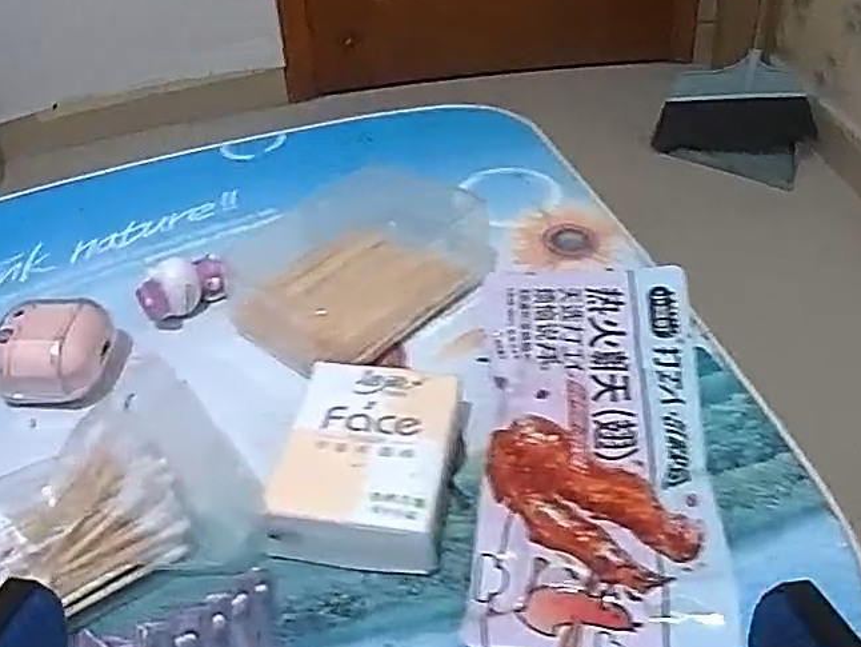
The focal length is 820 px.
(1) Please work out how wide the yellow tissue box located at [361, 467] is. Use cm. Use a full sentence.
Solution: A grasp on the yellow tissue box located at [361, 467] requires a jaw opening of about 4.8 centimeters.
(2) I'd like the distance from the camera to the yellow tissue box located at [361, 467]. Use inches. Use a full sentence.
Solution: The yellow tissue box located at [361, 467] is at a depth of 8.8 inches.
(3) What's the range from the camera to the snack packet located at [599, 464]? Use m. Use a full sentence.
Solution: In camera coordinates, the snack packet located at [599, 464] has a depth of 0.239 meters.
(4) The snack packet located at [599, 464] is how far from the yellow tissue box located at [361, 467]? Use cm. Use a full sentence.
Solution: Taking depth into account, the yellow tissue box located at [361, 467] and the snack packet located at [599, 464] are 7.2 centimeters apart.
